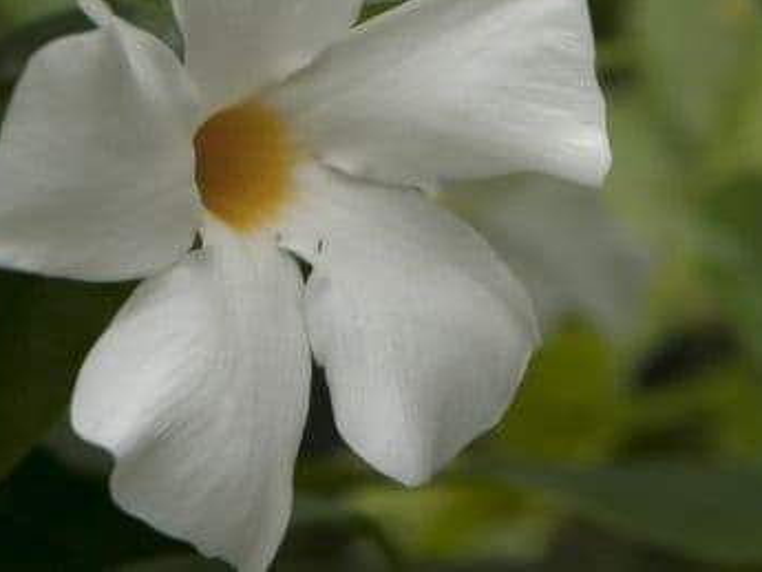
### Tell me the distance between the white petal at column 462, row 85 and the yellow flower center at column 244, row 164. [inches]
About 1.1 inches, straight-line.

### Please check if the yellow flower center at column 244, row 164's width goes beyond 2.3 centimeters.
No

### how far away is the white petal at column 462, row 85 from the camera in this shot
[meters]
0.393 meters or so.

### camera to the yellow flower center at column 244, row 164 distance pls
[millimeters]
Approximately 404 millimeters.

